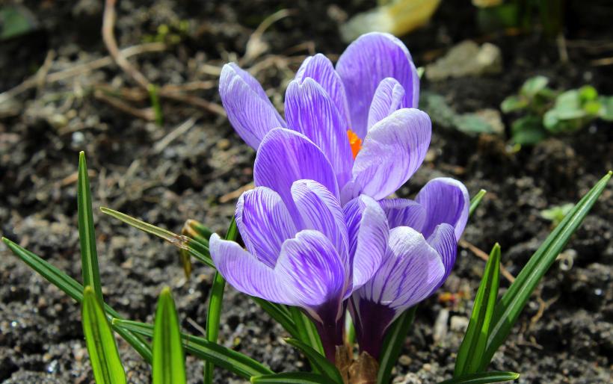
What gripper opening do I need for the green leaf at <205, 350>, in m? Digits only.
0.006
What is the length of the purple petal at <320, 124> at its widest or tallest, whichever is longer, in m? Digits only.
0.034
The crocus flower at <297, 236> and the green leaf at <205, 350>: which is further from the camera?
green leaf
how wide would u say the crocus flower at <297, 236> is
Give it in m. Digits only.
0.050
